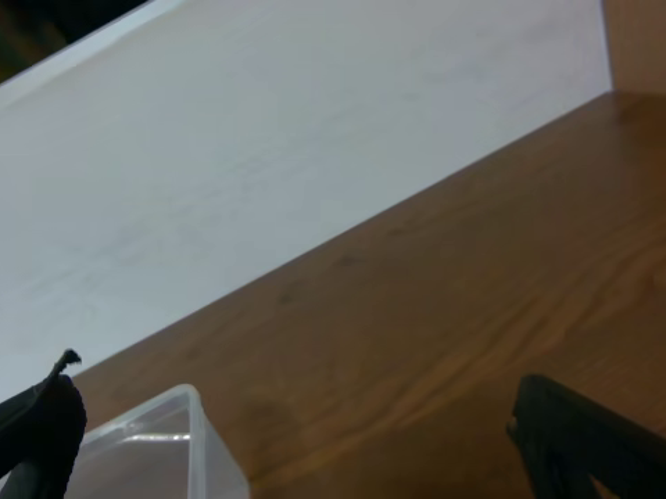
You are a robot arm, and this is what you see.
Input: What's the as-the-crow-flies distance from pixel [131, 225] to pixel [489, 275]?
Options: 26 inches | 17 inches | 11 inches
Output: 17 inches
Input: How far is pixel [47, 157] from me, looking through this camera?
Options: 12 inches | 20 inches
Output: 20 inches
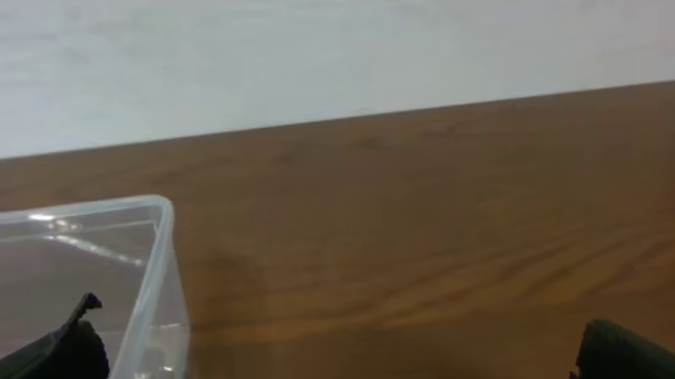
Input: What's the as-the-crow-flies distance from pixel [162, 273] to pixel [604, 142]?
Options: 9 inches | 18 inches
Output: 18 inches
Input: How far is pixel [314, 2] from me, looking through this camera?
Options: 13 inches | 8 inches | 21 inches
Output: 21 inches
